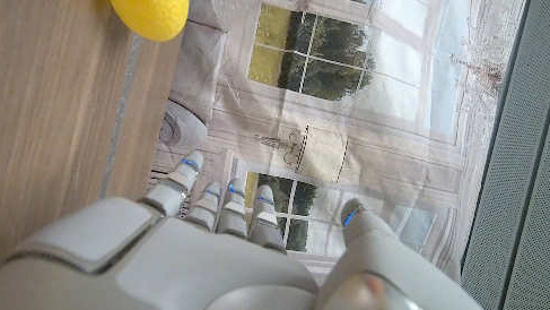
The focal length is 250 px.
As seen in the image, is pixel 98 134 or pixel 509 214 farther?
pixel 509 214

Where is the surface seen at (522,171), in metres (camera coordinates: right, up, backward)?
(1.072, -0.075, -1.237)

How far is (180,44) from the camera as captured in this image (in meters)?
0.51

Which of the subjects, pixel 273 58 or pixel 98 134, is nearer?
pixel 98 134

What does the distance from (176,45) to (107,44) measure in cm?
30.7

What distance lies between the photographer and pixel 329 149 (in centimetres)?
61.0

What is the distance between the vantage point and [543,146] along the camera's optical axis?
1212mm

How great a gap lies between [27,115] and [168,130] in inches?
16.25

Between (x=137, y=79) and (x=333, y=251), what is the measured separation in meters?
0.58

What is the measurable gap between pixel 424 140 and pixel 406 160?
6.3 centimetres

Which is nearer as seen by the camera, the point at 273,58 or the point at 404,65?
the point at 273,58

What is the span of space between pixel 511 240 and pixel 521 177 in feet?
0.85

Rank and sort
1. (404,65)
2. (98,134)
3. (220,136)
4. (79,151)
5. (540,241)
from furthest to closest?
(540,241) > (404,65) > (220,136) > (98,134) > (79,151)

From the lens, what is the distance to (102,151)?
0.754ft

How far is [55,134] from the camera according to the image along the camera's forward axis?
5.96 inches

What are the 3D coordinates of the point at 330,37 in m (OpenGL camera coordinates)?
(0.114, 0.229, -0.576)

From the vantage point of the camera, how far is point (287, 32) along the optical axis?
56.8cm

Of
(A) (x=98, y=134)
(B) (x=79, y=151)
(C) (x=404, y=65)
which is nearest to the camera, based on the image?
(B) (x=79, y=151)

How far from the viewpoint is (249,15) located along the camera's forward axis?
0.56 meters

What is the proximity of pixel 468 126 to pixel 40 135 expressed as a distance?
84.4 cm

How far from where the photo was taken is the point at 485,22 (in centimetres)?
74.3

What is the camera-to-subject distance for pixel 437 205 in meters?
0.67

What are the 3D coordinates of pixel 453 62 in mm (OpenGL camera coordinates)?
(430, 204, -691)
